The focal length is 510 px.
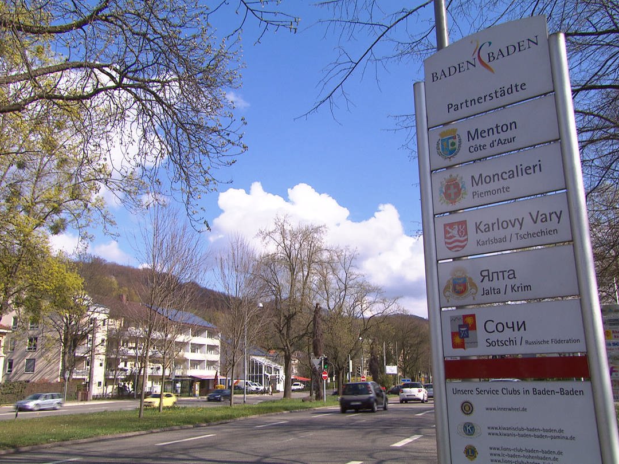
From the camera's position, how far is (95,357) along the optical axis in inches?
2481

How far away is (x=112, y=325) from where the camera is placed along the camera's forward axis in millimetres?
59894

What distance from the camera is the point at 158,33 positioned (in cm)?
734

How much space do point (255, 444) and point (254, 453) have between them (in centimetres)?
188

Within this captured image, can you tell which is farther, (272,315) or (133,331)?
(133,331)

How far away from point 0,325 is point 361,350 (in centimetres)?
3797

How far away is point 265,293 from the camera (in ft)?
135

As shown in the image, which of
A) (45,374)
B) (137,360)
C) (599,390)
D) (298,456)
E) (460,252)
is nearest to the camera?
(599,390)

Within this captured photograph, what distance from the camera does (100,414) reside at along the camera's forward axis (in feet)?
83.4

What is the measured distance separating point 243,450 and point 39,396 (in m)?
34.1

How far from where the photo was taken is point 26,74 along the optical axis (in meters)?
7.59

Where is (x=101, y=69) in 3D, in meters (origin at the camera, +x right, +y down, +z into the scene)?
(-3.34, -2.60, 8.10)

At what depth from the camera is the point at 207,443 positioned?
13.6 meters

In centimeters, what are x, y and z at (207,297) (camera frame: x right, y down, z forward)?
(-624, 399, 3102)

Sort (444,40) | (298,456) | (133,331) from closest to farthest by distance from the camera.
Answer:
(444,40) → (298,456) → (133,331)

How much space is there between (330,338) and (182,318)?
73.4 feet

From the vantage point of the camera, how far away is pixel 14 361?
6028cm

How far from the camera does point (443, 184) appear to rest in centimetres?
462

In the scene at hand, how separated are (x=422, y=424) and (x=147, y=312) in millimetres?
14384

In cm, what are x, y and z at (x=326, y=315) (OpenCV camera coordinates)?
(155, 777, 4794)

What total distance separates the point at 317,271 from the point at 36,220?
26.2 meters

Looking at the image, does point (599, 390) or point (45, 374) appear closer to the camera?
point (599, 390)

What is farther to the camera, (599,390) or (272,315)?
(272,315)
